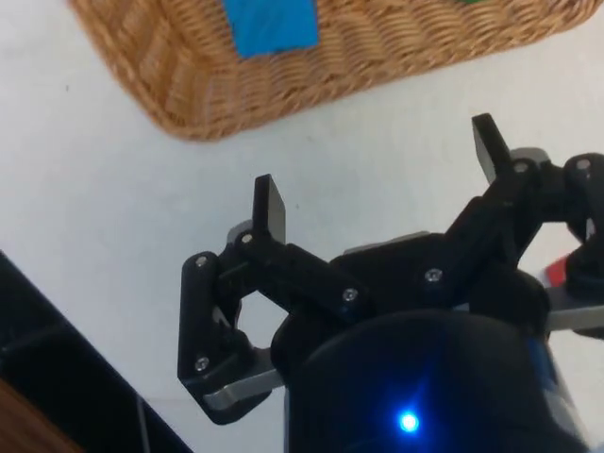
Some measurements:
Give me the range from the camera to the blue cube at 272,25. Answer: 13.1 inches
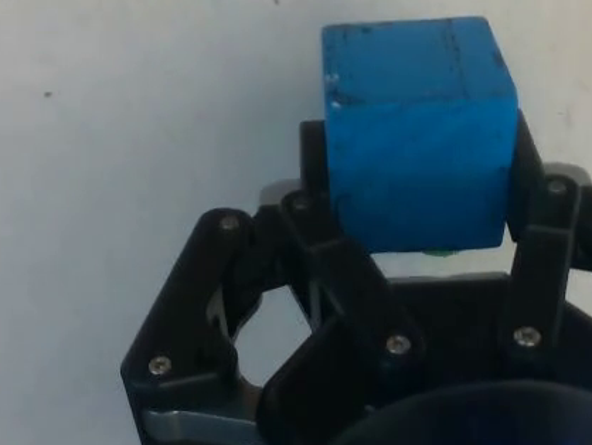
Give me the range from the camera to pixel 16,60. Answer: 15.1 inches
